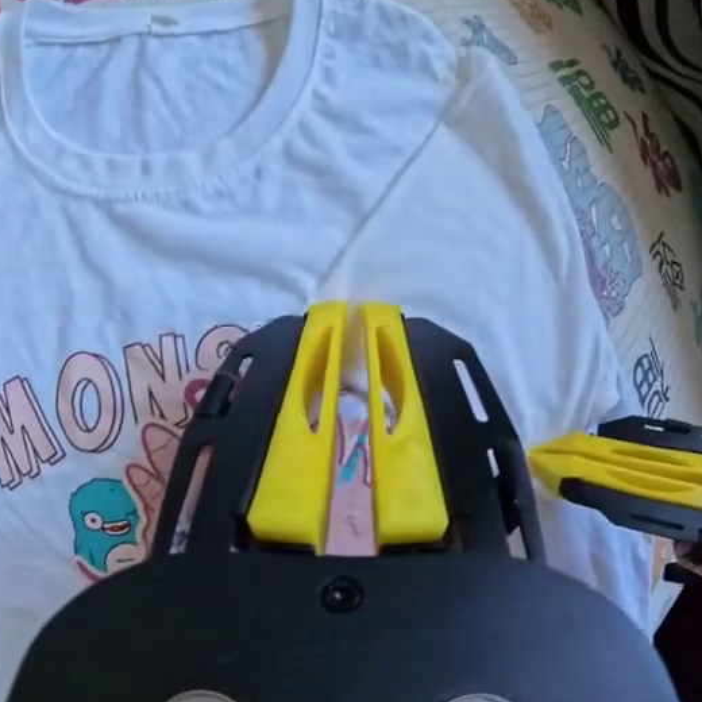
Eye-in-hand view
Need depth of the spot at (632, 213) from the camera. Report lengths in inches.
Around 11.4 inches.
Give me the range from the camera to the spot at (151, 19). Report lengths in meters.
I'd say 0.150 meters.
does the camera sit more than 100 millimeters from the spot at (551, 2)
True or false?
true
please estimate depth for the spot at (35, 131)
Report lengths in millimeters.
132 millimeters.
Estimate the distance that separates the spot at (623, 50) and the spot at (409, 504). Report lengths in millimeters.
664 millimeters
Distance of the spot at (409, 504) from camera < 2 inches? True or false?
false
